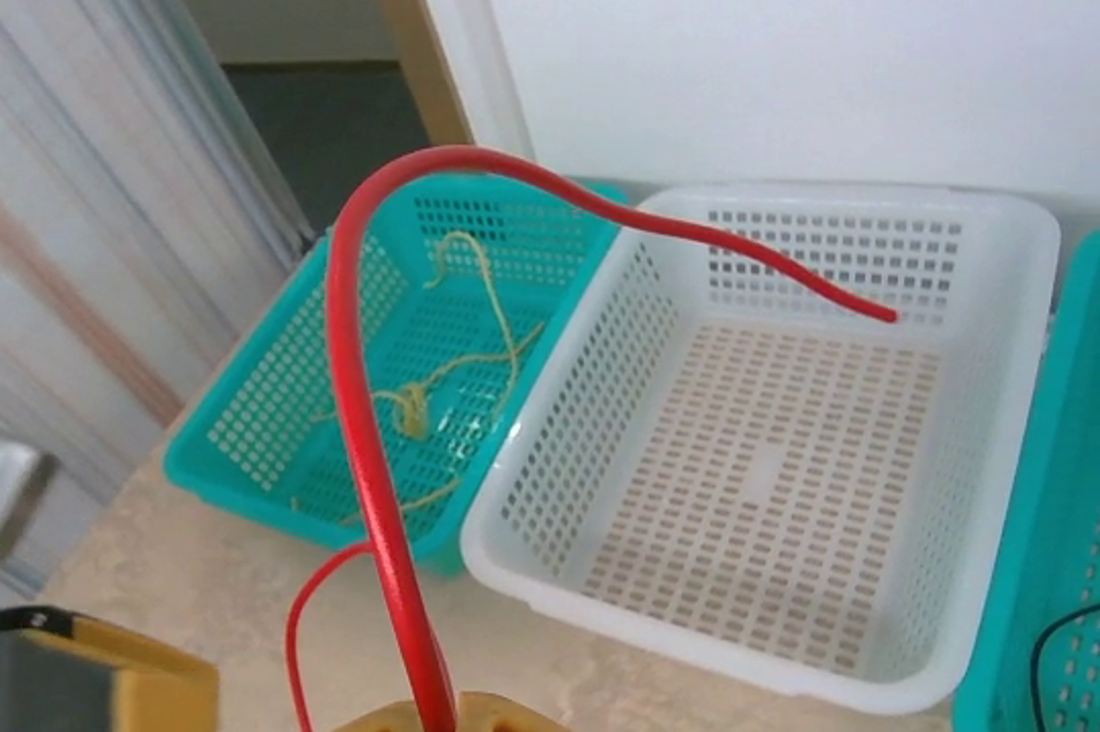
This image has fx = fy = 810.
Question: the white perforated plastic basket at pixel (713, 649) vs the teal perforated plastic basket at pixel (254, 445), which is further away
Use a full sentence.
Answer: Checking the white perforated plastic basket at pixel (713, 649) against the teal perforated plastic basket at pixel (254, 445), the farther from the camera turns out to be the teal perforated plastic basket.

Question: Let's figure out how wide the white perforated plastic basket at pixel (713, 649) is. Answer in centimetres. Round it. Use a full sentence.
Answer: The true width of the white perforated plastic basket at pixel (713, 649) is 27 centimetres.

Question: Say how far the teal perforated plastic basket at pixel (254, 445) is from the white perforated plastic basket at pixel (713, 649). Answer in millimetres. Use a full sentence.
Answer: The actual distance between the teal perforated plastic basket at pixel (254, 445) and the white perforated plastic basket at pixel (713, 649) is close to 417 millimetres.

